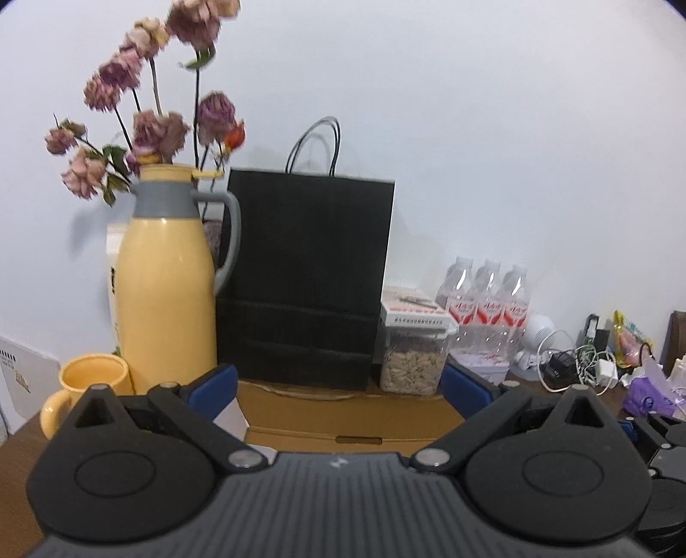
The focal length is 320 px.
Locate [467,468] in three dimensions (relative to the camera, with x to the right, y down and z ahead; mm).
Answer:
(26, 37, 54)

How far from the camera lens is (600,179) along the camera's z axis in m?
0.55

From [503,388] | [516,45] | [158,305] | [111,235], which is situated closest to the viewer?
[503,388]

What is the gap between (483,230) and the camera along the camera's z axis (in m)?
0.57

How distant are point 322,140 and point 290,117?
2.94 inches

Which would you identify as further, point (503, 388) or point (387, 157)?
point (387, 157)

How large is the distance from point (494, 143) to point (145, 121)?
1.958 ft

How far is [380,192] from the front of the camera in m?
0.44

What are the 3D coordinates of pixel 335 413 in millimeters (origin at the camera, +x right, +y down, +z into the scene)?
(-6, 150, 357)

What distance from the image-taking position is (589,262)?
58.9cm

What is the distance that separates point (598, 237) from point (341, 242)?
62.6 centimetres

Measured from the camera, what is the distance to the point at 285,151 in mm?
529

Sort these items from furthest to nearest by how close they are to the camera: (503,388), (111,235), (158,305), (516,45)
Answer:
(516,45), (111,235), (158,305), (503,388)

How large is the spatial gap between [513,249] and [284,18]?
0.66 metres

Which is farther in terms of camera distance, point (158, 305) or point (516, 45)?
point (516, 45)

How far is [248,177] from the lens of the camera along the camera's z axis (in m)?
0.45

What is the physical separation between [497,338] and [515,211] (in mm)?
255

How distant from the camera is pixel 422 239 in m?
0.57

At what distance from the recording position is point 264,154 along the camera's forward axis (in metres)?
0.53

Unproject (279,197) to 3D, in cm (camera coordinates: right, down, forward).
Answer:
(-8.9, -12.9, 45.1)

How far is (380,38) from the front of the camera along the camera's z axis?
0.48 metres

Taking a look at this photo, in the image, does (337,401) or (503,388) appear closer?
(503,388)

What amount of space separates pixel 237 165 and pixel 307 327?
1.038 ft
